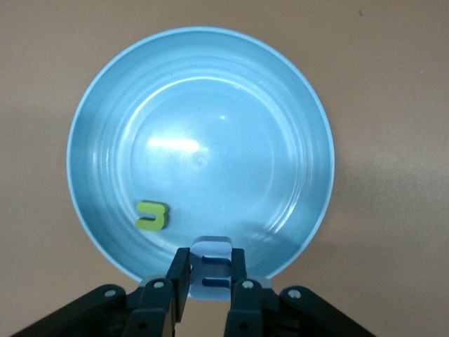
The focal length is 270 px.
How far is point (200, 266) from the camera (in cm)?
14.7
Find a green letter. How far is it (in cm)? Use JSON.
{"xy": [161, 217], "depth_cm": 22.0}
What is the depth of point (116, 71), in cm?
20.4
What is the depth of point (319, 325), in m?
0.092
